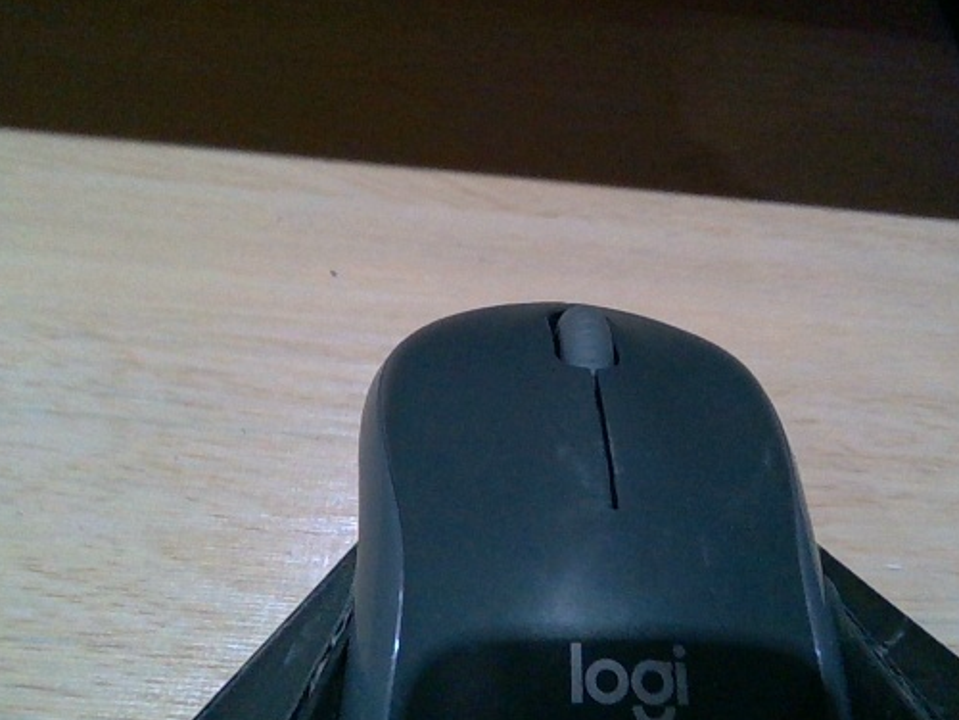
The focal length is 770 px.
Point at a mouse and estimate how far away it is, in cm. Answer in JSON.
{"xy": [597, 661], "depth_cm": 7.2}
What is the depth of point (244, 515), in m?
0.122
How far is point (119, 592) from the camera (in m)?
0.114
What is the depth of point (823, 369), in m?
0.149
